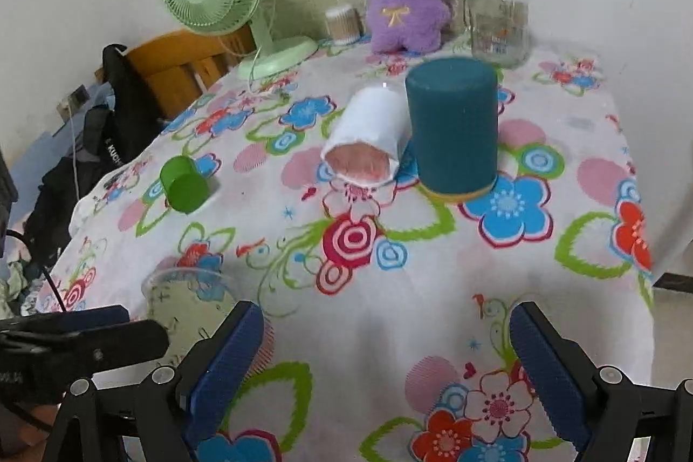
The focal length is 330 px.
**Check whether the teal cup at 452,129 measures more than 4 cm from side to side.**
yep

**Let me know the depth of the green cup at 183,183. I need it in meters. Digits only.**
0.302

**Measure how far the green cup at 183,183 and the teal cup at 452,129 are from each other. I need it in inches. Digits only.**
10.8

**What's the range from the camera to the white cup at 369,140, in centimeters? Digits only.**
25.1

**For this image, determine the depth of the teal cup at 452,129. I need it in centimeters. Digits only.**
21.3

